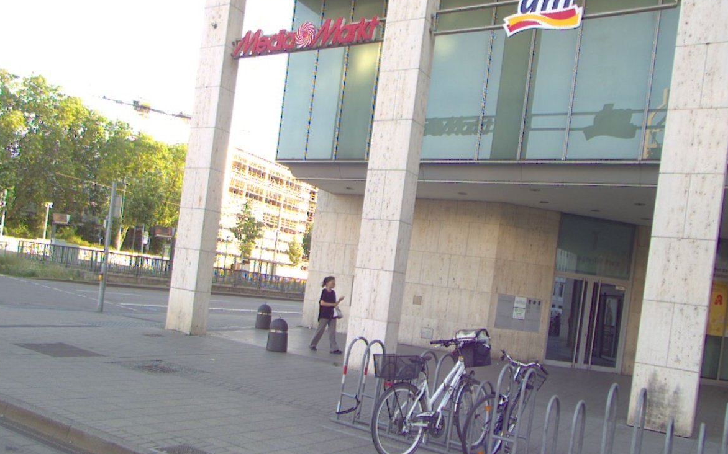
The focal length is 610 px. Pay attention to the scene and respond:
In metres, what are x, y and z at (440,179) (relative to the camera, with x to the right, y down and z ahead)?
(1.87, -1.10, 15.26)

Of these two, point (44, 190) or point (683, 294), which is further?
point (44, 190)

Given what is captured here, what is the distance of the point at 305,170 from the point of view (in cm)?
1738

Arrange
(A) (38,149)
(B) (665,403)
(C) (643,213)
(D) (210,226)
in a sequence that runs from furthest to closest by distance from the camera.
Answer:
1. (A) (38,149)
2. (C) (643,213)
3. (D) (210,226)
4. (B) (665,403)

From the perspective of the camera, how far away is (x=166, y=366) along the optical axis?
9.73 metres

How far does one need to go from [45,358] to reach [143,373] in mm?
1454

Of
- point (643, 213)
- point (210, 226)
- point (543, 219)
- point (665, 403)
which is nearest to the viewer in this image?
point (665, 403)

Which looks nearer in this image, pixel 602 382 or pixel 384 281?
pixel 384 281

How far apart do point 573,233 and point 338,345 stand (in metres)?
10.3

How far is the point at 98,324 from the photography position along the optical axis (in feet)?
45.6

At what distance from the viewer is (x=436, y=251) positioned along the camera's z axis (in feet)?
57.8

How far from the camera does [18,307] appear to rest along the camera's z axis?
51.4 ft

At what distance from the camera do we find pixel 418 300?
17678mm

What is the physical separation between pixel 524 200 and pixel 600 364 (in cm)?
767

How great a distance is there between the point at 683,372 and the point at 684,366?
3.7 inches

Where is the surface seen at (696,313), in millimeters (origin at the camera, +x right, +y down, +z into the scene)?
(4734, 1191, 8669)

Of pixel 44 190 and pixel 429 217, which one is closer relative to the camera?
pixel 429 217

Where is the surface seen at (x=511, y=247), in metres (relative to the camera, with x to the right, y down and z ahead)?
(4.05, 0.57, 16.89)

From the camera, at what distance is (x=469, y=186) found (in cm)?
1521

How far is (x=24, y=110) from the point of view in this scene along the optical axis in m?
78.7

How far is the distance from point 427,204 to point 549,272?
3893 mm

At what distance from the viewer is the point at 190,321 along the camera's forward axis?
1389 cm

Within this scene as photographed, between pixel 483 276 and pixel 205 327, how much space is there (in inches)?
298
